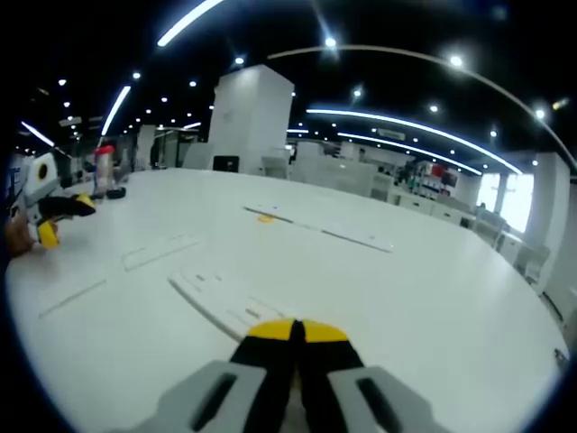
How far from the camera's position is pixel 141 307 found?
10.2 centimetres

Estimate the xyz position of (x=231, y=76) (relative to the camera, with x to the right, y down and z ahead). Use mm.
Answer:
(-1126, -2690, 2412)

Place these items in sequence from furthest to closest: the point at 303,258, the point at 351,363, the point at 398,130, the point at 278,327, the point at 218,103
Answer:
the point at 398,130 > the point at 218,103 > the point at 303,258 > the point at 278,327 > the point at 351,363

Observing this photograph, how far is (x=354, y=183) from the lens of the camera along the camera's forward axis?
3.264 feet

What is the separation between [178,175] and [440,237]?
1.047 metres

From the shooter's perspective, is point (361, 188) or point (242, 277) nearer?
point (242, 277)

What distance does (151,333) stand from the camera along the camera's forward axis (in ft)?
0.278

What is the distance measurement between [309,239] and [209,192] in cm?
35.1

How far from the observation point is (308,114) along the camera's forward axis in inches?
179.69

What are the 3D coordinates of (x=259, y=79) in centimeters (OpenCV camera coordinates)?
(-55.7, -231.5, 225.4)

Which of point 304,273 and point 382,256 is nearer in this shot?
point 304,273

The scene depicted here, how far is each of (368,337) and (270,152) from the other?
2974 mm

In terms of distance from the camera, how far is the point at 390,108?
11.097 feet

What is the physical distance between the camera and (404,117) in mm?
3570

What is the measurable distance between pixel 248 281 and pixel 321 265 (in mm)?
83

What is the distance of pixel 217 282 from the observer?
0.152 m

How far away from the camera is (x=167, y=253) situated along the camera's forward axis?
0.181 metres

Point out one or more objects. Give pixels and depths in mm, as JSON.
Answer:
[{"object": "white strip", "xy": [225, 306], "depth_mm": 128}, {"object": "square white pillar", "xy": [247, 118], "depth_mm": 2493}]
